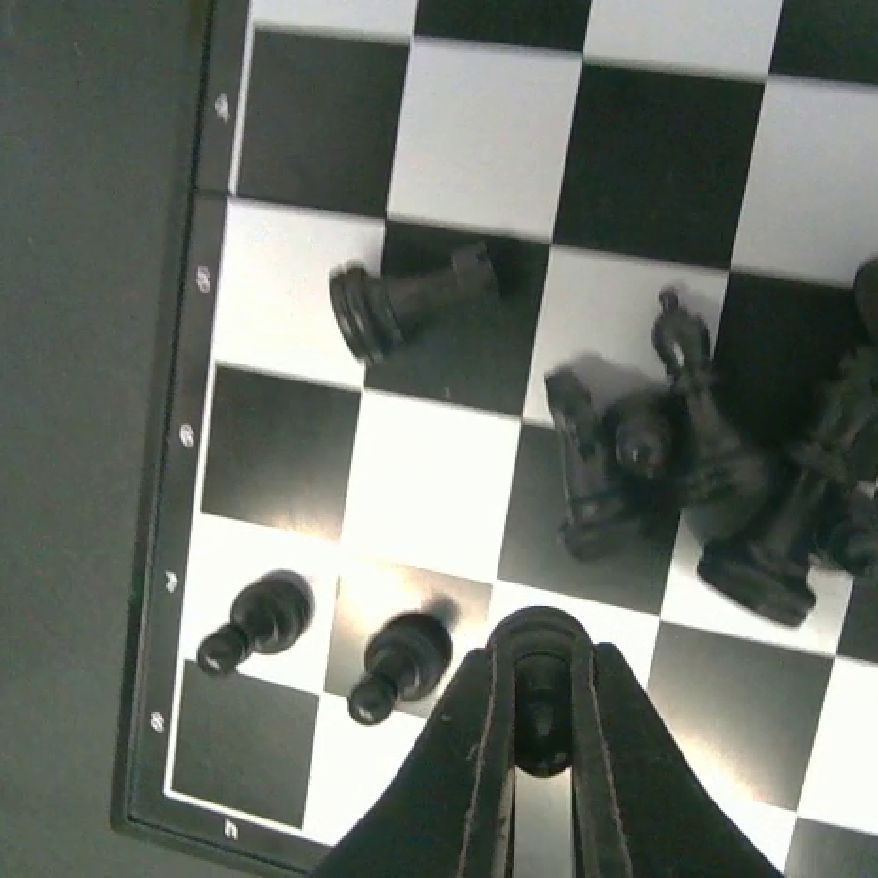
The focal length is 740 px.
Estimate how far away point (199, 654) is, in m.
0.13
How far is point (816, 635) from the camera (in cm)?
13.2
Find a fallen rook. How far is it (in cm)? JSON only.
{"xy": [405, 299], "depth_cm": 12.7}
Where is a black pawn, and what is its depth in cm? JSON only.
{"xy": [540, 637], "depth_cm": 9.5}
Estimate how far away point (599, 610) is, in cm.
13.8
